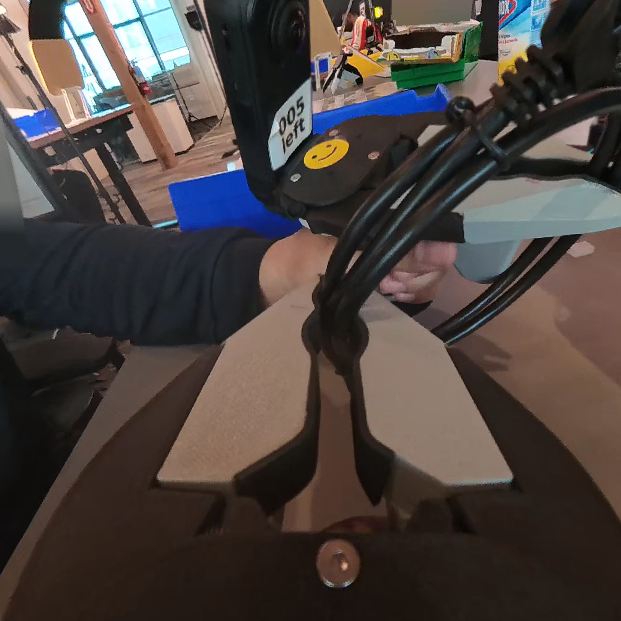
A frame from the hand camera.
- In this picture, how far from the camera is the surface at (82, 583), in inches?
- 2.1 inches.
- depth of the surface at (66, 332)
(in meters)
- 0.507 meters.
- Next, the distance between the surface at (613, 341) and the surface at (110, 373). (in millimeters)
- 1867 millimeters.
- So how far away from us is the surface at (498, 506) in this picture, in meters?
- 0.058 meters.
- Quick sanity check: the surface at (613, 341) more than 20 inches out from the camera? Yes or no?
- No.
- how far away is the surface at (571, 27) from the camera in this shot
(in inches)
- 3.0 inches.
